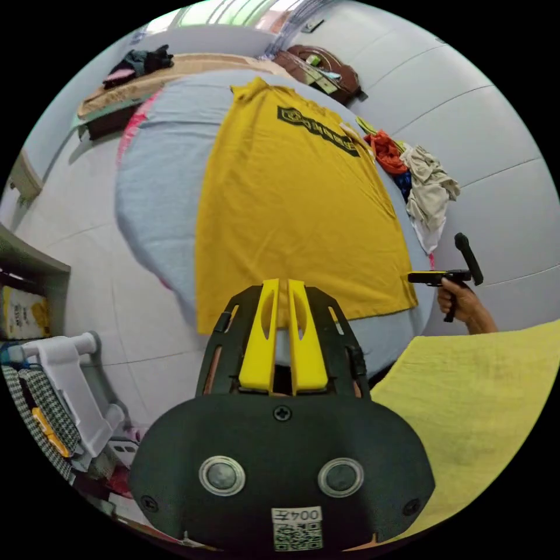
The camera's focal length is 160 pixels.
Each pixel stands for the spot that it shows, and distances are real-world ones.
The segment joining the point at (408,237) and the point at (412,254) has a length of 7 cm.
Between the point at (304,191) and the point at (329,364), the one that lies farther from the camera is the point at (304,191).
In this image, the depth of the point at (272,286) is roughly 11 cm.
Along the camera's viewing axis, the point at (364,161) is 43 cm out.
